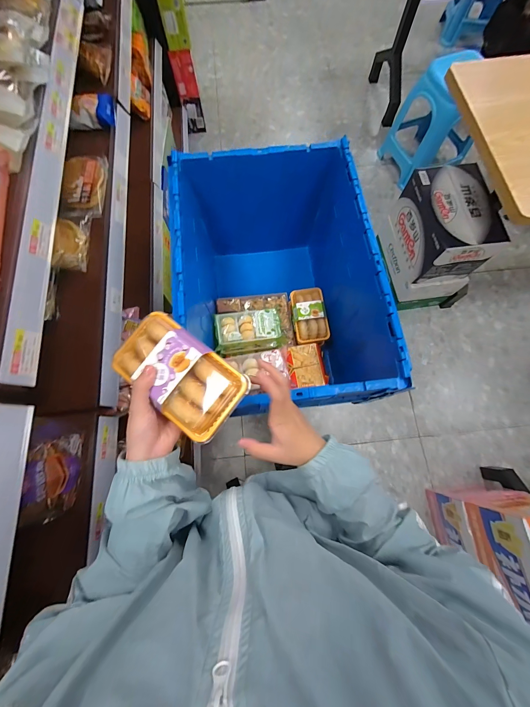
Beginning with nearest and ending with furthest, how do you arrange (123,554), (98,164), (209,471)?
(123,554)
(98,164)
(209,471)

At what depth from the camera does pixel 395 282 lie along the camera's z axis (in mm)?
1367

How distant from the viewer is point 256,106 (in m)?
2.011

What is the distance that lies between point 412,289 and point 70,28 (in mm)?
1375

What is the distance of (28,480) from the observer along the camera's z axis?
42.6 centimetres

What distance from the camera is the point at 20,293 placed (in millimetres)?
404

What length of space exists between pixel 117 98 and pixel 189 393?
43.37 inches

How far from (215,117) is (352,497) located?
262.0 cm

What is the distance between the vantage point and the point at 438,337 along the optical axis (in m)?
1.426

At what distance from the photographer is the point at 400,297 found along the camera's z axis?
1.362 metres

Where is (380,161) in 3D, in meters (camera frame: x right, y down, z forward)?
(0.794, -1.320, 1.916)

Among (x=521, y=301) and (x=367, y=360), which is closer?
(x=367, y=360)

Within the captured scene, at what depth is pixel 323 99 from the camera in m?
1.974

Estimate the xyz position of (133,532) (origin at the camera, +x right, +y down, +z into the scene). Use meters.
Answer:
(-0.145, 0.196, 0.305)

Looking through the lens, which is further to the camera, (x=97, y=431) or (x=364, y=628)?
(x=97, y=431)

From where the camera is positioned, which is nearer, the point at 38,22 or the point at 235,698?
the point at 235,698

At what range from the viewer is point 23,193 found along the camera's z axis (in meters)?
0.448

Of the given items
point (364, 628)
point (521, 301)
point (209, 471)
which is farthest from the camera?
point (521, 301)

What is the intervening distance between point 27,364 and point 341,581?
46.4 cm

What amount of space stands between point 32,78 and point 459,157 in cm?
209.8

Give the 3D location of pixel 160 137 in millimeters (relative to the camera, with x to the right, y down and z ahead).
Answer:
(-489, -1010, 1300)

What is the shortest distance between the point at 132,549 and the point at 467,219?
54.36 inches

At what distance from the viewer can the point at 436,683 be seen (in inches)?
5.75
